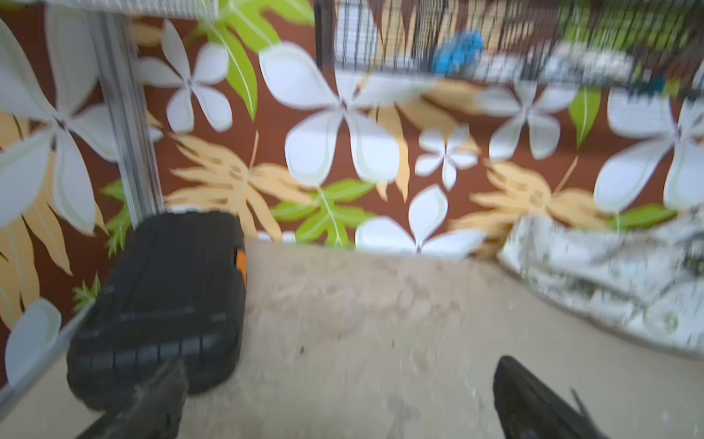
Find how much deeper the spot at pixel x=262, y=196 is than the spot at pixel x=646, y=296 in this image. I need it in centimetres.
About 12.3 cm
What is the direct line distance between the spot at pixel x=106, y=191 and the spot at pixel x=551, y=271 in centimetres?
About 64.5 cm
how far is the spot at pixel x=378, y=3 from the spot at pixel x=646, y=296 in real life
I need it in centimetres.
About 48.0 cm
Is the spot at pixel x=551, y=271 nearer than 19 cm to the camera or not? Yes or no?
No
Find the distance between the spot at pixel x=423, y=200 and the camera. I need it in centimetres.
About 53.1 cm
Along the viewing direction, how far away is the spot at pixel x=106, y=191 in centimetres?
About 43.9 cm
